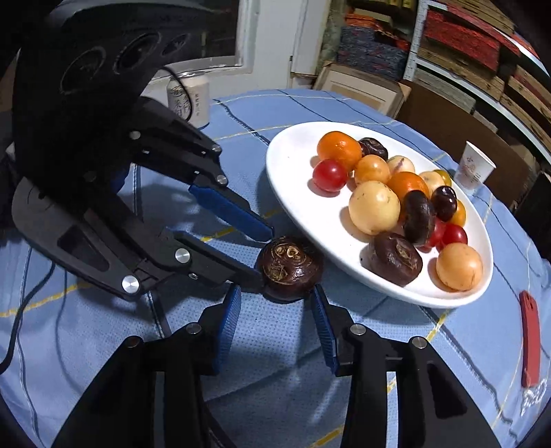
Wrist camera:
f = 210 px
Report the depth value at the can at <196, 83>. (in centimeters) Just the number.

22.1

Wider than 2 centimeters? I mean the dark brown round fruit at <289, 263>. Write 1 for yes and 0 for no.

1

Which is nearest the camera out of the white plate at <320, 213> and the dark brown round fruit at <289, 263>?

dark brown round fruit

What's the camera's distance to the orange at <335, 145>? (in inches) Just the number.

7.3

